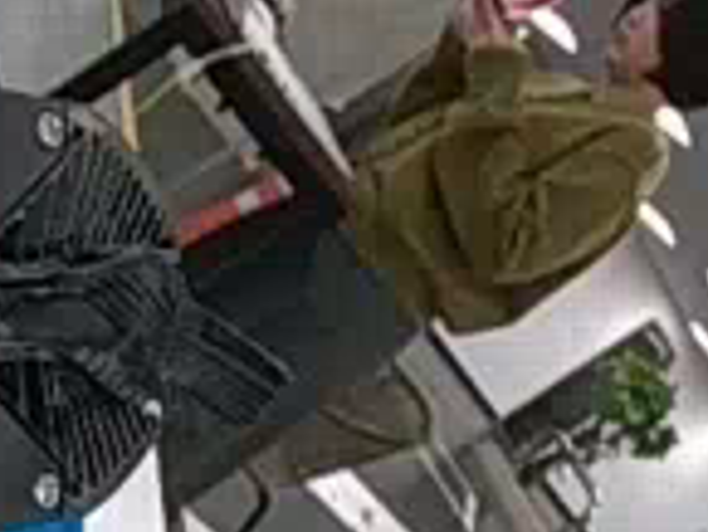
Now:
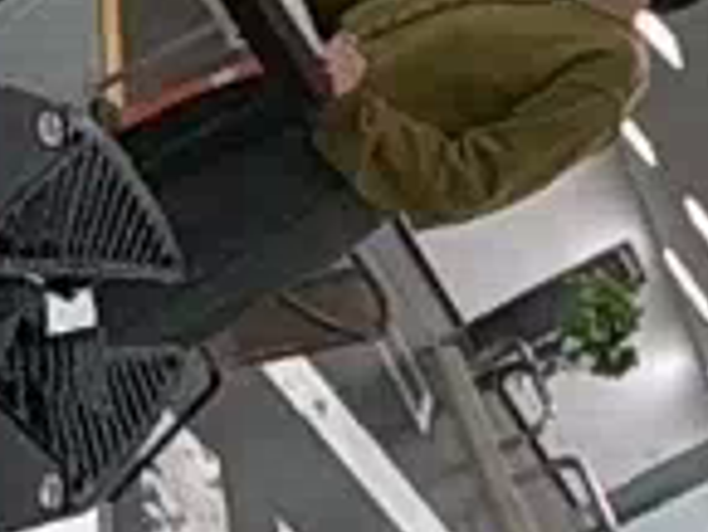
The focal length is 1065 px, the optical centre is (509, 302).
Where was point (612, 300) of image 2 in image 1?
[645, 380]
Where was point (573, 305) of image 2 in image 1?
[606, 389]
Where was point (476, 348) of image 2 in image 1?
[514, 443]
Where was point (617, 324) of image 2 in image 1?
[653, 404]
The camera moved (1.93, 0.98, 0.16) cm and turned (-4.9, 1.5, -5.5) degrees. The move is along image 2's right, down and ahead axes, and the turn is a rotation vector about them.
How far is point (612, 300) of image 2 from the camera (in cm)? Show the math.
Same point in image 1: (645, 380)
Lens distortion: small
Without the rotation = (645, 380) rotated by (4.9, -1.5, 5.5) degrees = (613, 300)
Parallax in x = 613 − 612 = 1 px, too small to triangulate
Depth by eye ≈ 799.3 cm
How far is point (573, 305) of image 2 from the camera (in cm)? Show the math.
Same point in image 1: (606, 389)
Lens distortion: small
Without the rotation = (606, 389) rotated by (4.9, -1.5, 5.5) degrees = (573, 305)
Parallax in x = 573 − 573 = 0 px, too small to triangulate
Depth by eye ≈ 799.5 cm
